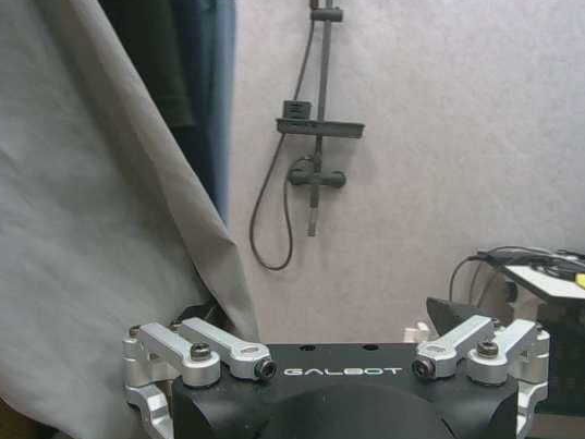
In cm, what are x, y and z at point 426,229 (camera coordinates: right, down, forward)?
(46.5, 3.4, 147.3)

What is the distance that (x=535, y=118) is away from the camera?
139.3 centimetres

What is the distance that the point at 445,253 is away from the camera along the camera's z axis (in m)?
1.478

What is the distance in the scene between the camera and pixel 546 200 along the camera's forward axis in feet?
4.675

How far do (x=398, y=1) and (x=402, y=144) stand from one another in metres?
0.470

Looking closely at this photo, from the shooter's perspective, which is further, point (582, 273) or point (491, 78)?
point (491, 78)

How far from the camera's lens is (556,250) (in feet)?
4.723

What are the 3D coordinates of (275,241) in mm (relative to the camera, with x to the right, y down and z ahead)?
(-60, 76, 1523)

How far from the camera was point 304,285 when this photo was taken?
1536 millimetres

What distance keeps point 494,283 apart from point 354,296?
1.554 ft

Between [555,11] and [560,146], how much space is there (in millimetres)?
440

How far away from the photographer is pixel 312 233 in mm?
1408

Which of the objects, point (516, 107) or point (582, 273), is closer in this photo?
point (582, 273)

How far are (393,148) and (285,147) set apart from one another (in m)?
0.368

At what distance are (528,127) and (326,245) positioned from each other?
0.791m

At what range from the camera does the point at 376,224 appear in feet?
4.877

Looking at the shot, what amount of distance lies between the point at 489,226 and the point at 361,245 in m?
0.446

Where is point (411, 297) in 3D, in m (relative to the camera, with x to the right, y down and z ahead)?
(0.420, 0.277, 1.509)

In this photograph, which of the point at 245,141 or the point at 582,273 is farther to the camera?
the point at 245,141

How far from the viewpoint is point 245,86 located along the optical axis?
4.811 ft

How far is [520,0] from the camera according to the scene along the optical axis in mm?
1349
